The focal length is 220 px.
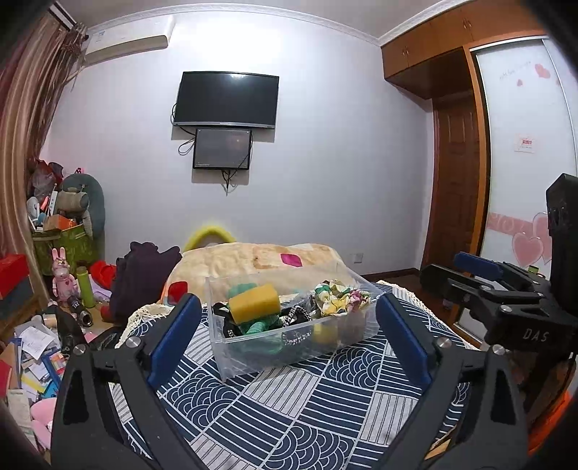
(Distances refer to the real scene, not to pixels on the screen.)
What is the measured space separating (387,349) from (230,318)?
0.244m

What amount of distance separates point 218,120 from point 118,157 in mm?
818

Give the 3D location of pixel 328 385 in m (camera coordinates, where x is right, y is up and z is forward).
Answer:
(0.049, -0.189, 0.229)

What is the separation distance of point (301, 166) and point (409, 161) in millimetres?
1201

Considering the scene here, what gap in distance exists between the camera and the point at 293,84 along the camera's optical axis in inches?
57.92

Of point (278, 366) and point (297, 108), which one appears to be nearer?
point (278, 366)

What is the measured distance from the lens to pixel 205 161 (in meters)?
1.372

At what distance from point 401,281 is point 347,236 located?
2.870ft

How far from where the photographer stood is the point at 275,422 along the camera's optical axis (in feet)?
0.582

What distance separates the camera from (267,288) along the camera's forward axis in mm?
291

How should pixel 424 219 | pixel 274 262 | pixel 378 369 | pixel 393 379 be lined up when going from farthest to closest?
1. pixel 424 219
2. pixel 274 262
3. pixel 378 369
4. pixel 393 379

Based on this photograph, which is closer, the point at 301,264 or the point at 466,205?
the point at 301,264

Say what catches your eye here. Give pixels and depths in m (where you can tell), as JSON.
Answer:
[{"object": "clear bin", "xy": [252, 357]}, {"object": "wooden wardrobe", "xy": [451, 144], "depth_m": 1.695}, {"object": "heart-decorated sliding door", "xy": [523, 162]}]

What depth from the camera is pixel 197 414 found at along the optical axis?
17.4 cm

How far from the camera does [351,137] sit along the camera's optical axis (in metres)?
1.710

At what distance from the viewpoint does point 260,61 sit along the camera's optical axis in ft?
4.427

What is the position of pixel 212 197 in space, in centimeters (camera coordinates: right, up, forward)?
(-55.3, 25.7, 151.6)

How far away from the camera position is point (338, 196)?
1799 millimetres
